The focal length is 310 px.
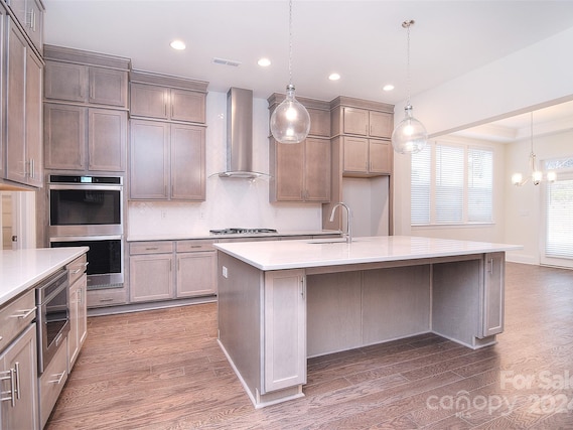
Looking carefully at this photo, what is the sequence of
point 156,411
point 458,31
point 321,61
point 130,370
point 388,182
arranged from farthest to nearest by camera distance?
point 388,182
point 321,61
point 458,31
point 130,370
point 156,411

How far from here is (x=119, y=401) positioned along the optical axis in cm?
195

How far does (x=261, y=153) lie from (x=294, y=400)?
3748 millimetres

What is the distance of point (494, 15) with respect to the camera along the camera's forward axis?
294cm

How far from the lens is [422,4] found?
277 cm

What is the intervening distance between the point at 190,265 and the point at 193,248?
22cm

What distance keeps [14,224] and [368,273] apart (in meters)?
3.52

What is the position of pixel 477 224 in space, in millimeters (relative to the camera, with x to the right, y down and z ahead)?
(4405, 208, 7301)

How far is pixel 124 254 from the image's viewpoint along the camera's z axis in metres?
3.65

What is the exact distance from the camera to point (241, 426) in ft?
5.69

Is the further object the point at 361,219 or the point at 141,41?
the point at 361,219

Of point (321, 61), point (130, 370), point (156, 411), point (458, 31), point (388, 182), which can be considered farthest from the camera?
point (388, 182)

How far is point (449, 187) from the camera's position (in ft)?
22.7

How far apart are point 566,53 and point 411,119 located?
6.07 feet

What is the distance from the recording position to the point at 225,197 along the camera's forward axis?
4818 mm

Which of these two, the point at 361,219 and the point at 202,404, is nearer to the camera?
the point at 202,404

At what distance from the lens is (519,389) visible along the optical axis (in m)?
2.10

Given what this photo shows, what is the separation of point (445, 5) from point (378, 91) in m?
1.95

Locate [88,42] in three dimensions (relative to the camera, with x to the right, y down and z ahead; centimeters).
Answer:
(-211, -183, 330)

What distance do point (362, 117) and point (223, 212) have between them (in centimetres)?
271

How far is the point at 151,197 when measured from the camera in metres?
4.06

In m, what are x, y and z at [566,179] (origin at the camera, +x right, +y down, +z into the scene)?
(5.79, -0.73, 6.58)

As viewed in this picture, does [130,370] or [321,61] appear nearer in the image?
[130,370]
